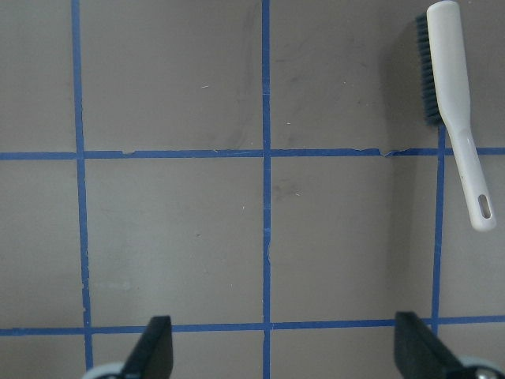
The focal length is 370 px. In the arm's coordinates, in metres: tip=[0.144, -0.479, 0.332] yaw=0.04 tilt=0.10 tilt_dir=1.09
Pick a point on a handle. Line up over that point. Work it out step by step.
Handle: pixel (483, 219)
Spot straight below the gripper: (253, 229)
Gap right in the picture ~ 0.259 m
Gap up in the picture ~ 0.014 m
Picture right, in the arm's axes = (cos(yaw), sin(yaw)) = (cos(0.04), sin(0.04)) = (0.999, 0.040)
Picture up, in the arm's axes = (-sin(yaw), cos(yaw)) = (-0.040, 0.999)
Move = gap right * picture right + gap up * picture up = 0.259 * (0.999, 0.040) + 0.014 * (-0.040, 0.999) = (0.258, 0.024) m
Goal = tip + move = (0.144, -0.479) + (0.258, 0.024) = (0.402, -0.455) m
Distance to move = sqrt(0.258**2 + 0.024**2) = 0.259 m
Lined up already (within 0.02 m)? 0.259 >= 0.02, so no
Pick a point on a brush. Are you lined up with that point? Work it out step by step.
Brush: pixel (446, 90)
Spot straight below the gripper: (253, 229)
Gap right in the picture ~ 0.232 m
Gap up in the picture ~ 0.166 m
Picture right, in the arm's axes = (cos(yaw), sin(yaw)) = (cos(0.04), sin(0.04)) = (0.999, 0.040)
Picture up, in the arm's axes = (-sin(yaw), cos(yaw)) = (-0.040, 0.999)
Move = gap right * picture right + gap up * picture up = 0.232 * (0.999, 0.040) + 0.166 * (-0.040, 0.999) = (0.225, 0.175) m
Goal = tip + move = (0.144, -0.479) + (0.225, 0.175) = (0.369, -0.304) m
Distance to move = sqrt(0.225**2 + 0.175**2) = 0.285 m
Lined up (within 0.02 m)? 0.285 >= 0.02, so no
